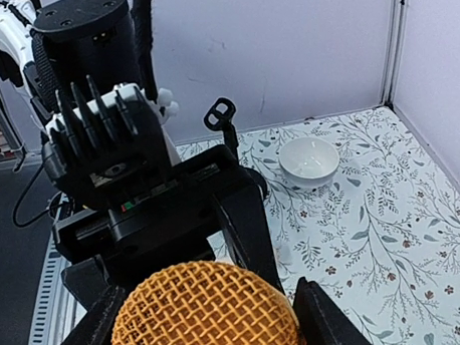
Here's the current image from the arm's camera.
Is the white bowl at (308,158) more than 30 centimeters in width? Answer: nope
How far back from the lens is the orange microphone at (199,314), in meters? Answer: About 0.070 meters from the camera.
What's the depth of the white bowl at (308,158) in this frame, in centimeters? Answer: The camera is 67.0 centimeters from the white bowl at (308,158).
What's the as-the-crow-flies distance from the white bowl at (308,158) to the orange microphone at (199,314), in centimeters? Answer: Estimated: 63.4 centimeters.
